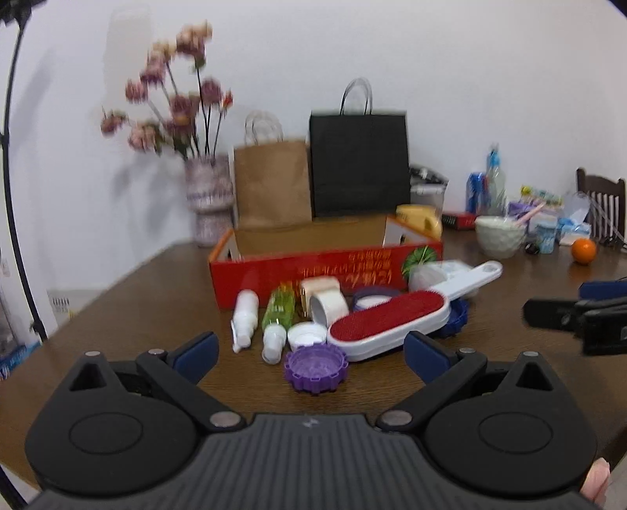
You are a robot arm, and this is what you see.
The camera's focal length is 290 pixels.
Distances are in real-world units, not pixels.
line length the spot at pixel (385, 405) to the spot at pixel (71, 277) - 121.1 centimeters.
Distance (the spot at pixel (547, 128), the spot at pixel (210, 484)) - 126.2 centimeters.
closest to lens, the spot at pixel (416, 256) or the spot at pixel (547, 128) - The spot at pixel (416, 256).
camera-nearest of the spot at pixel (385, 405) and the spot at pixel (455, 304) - The spot at pixel (385, 405).
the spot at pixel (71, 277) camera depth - 86.9 centimeters.
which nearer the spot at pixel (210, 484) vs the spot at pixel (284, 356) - The spot at pixel (210, 484).
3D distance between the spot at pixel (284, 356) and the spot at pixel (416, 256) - 22.7 centimeters.
